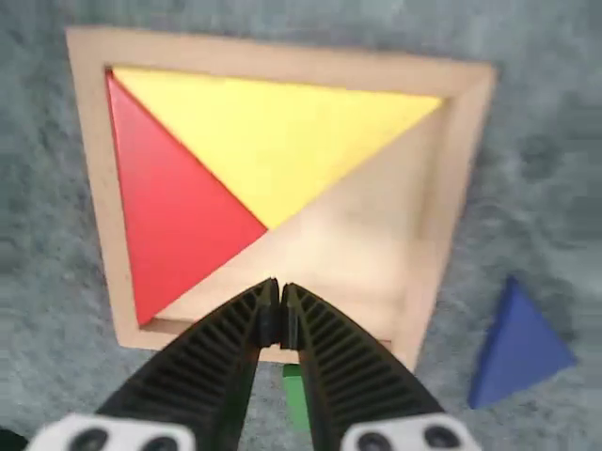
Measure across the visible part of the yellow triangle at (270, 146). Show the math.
Real span ≈ 4.9 cm
Edges: (263, 223), (277, 83)
Apparent span = √((277 − 263)² + (223 − 83)²) = 141 px
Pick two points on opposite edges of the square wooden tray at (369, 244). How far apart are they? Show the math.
Real span ≈ 13.0 cm
Edges: (91, 184), (457, 215)
Apparent span = √((457 − 91)² + (215 − 184)²) = 367 px
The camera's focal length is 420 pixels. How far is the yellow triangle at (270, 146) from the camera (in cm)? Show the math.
Depth = focal length × real span / apparent span = 420 × 4.9 / 141 = 14.6 cm
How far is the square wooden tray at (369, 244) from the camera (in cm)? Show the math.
Depth = focal length × real span / apparent span = 420 × 13.0 / 367 = 14.9 cm
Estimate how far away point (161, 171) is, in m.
0.146
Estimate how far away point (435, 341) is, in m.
0.182
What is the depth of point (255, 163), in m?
0.144
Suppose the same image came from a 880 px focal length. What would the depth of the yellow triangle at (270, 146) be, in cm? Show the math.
Depth = focal length × real span / apparent span = 880 × 4.9 / 141 = 30.6 cm
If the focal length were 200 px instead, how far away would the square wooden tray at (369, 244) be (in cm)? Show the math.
Depth = focal length × real span / apparent span = 200 × 13.0 / 367 = 7.1 cm
